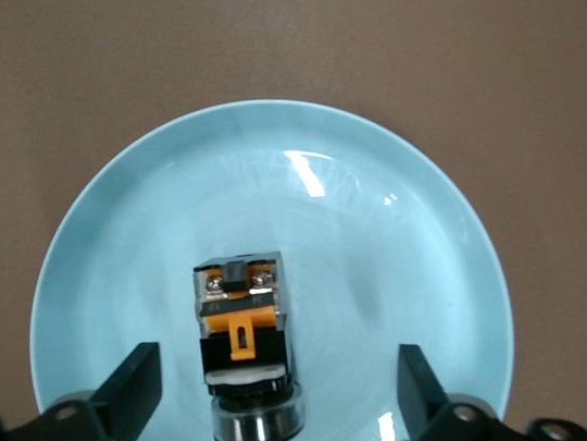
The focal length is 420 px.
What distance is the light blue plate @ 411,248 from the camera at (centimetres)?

Approximately 17.5 cm

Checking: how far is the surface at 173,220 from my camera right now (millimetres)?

Approximately 179 mm

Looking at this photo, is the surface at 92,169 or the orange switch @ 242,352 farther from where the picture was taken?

The surface at 92,169

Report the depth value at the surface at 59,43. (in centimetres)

Approximately 18.6 cm

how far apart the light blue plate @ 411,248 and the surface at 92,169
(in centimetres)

Approximately 14.2 cm

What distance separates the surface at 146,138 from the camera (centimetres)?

Approximately 16.4 cm

